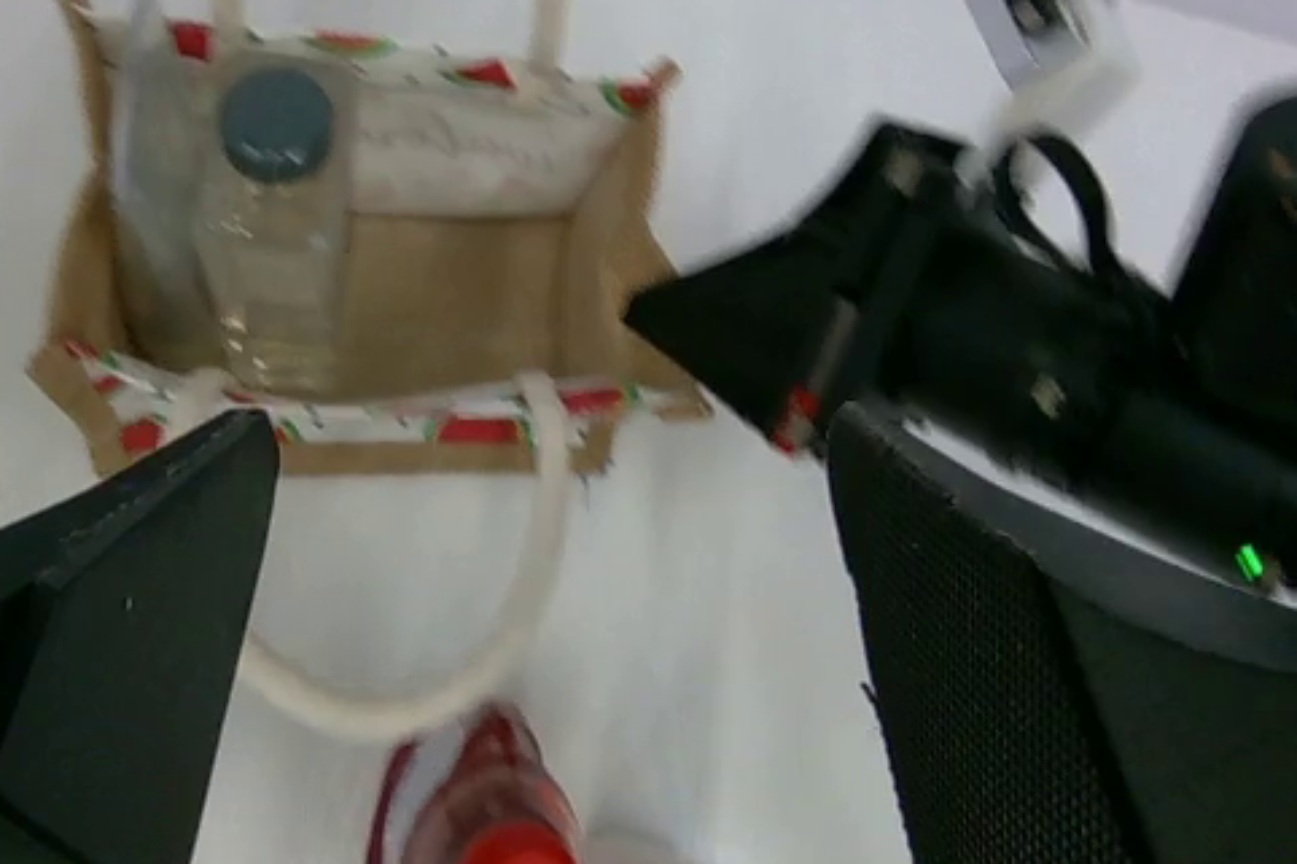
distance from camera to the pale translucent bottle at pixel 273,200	32.7 cm
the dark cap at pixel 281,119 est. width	3.3 cm
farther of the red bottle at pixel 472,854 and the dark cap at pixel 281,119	The dark cap
